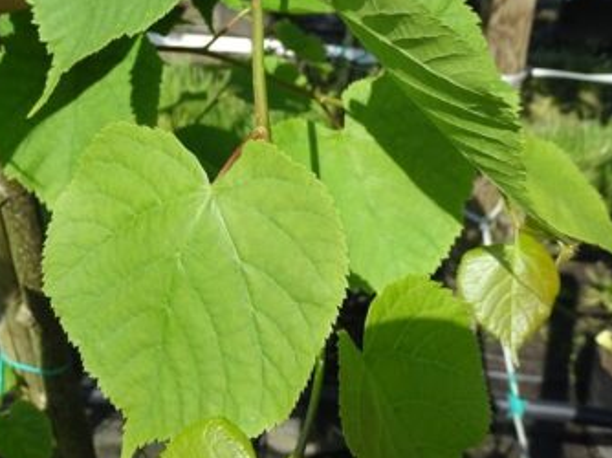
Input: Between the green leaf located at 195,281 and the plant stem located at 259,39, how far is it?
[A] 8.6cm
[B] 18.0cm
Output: A
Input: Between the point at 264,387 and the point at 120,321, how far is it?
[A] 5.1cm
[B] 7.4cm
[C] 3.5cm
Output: A
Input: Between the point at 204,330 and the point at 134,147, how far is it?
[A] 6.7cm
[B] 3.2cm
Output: A
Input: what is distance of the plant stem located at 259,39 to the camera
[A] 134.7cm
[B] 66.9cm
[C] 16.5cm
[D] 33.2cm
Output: D
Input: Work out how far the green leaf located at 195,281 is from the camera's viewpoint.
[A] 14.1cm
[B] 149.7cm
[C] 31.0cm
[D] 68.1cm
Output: C
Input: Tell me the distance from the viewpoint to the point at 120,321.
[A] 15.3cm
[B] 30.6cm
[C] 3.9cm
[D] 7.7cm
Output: B
